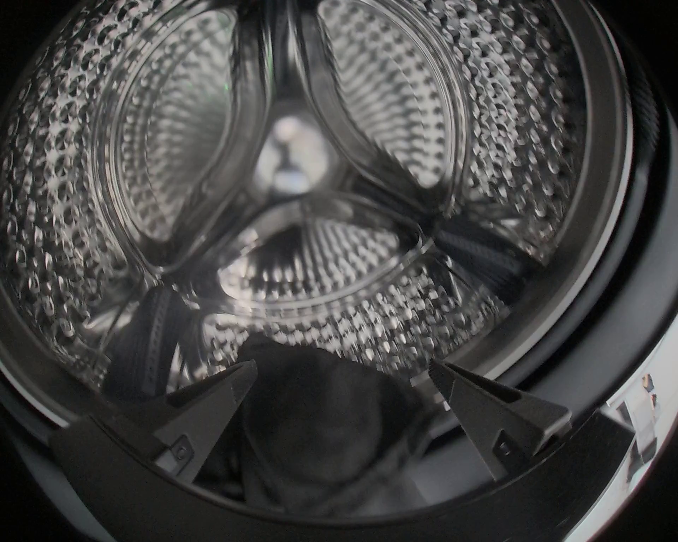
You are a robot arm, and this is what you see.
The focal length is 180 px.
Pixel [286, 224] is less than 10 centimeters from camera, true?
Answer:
no
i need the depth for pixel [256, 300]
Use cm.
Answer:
27.9 centimeters
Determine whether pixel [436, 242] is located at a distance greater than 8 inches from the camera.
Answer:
yes
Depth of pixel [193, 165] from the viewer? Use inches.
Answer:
5.5 inches
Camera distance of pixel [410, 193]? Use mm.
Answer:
239 millimeters
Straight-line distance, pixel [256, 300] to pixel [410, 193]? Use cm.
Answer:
28.5 centimeters
